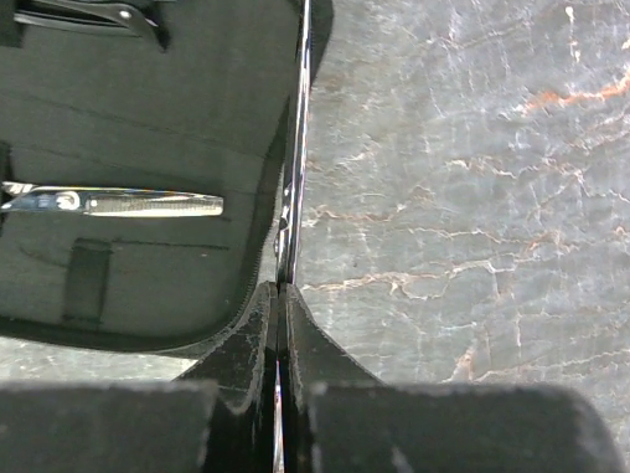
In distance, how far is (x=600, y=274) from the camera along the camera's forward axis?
1.087ft

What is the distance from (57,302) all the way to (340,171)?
15.5 centimetres

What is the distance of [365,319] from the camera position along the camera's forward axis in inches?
11.11

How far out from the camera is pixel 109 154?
22.2 centimetres

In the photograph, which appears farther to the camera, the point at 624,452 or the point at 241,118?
the point at 624,452

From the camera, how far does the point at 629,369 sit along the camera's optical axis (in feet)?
1.172

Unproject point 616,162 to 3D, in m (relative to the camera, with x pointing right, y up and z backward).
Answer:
(0.191, 0.047, -0.316)

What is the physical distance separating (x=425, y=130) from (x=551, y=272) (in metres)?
0.130

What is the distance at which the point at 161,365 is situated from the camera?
25.0 centimetres

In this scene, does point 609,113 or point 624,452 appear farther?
point 624,452

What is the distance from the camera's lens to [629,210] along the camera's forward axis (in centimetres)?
32.8

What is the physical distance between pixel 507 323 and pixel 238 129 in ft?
0.681

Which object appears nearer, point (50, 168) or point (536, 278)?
point (50, 168)

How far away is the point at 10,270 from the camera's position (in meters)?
0.217

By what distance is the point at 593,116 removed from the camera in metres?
0.304

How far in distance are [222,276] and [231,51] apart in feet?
0.362

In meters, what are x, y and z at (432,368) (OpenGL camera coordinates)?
(0.072, -0.081, -0.304)

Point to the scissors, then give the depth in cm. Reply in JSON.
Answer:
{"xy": [115, 200], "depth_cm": 22.5}

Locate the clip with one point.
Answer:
(77, 10)
